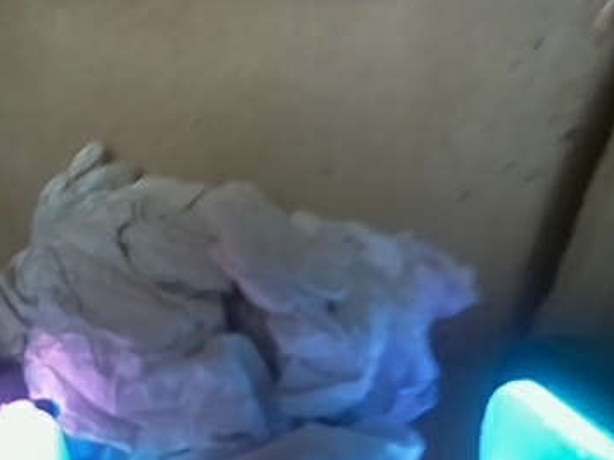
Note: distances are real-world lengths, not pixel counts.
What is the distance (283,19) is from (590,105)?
0.050 m

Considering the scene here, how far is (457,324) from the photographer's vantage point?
3.72 inches

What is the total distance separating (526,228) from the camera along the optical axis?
0.093 m

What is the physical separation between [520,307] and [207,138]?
2.23 inches

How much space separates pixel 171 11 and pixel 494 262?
2.51 inches

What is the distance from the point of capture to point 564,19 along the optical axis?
88mm

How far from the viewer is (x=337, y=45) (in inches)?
3.37

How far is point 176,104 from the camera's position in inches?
3.34

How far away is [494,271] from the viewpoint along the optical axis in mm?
94

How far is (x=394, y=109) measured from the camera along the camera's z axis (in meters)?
0.088

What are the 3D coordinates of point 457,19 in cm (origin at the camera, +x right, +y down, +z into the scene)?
(2.3, -3.2, 8.6)

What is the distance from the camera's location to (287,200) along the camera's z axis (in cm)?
8.9

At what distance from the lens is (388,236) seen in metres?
0.091

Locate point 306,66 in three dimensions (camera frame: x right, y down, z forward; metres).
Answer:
(0.000, -0.025, 0.086)

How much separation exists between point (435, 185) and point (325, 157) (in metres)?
0.018

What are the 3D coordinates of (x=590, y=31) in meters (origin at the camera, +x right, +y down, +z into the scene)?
(0.044, -0.030, 0.088)

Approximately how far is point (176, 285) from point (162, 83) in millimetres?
31

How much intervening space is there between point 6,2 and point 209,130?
3.7 centimetres
